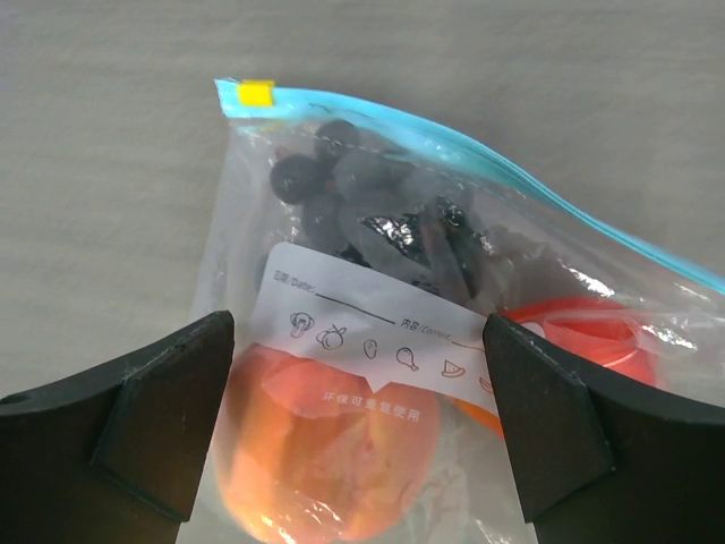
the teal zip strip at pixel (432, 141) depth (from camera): 16.8 cm
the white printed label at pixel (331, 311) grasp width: 3.1 cm
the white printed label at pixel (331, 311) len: 7.8 cm
